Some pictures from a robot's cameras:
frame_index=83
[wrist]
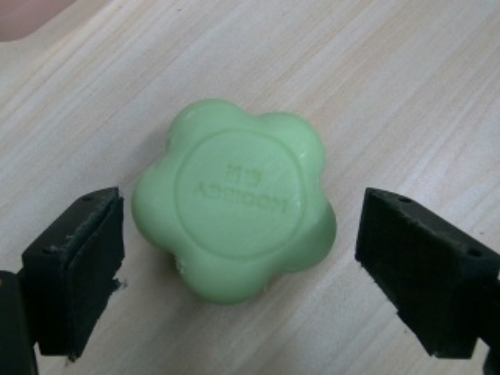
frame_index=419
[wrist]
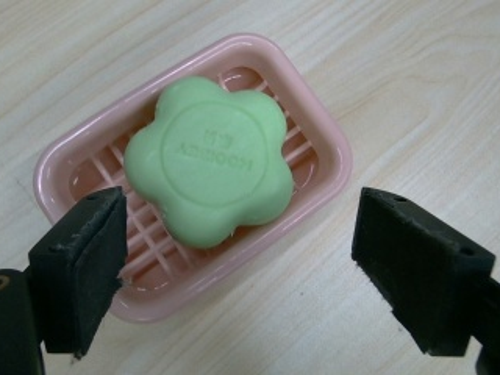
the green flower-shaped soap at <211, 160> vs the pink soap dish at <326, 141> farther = pink soap dish
